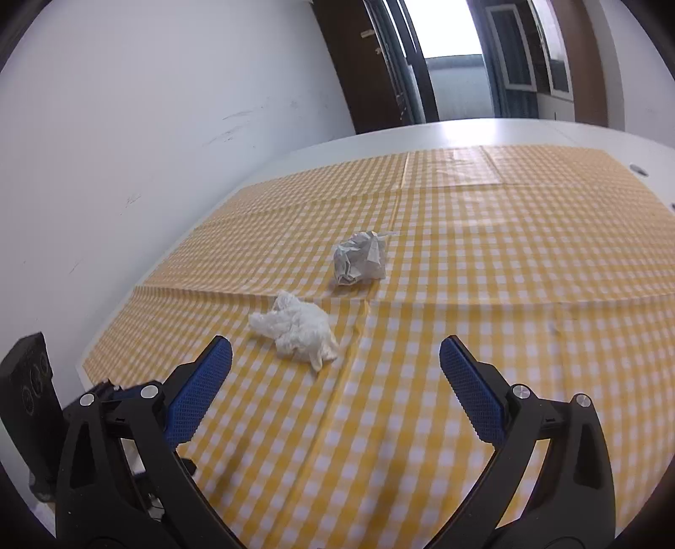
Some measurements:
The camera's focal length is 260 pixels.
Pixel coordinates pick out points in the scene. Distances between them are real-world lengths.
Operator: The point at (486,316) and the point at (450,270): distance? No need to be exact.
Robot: About 75 millimetres, straight-line.
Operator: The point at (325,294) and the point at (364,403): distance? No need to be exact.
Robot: About 143 millimetres, straight-line.
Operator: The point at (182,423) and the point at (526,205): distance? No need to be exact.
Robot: About 443 millimetres, straight-line.
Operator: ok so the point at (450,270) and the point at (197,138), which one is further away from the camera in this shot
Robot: the point at (197,138)
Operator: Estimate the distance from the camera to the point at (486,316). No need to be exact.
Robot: Roughly 207 millimetres from the viewpoint.
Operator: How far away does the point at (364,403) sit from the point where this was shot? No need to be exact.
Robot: Estimated at 188 millimetres.
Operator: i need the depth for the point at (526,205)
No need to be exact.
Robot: That's 306 millimetres.
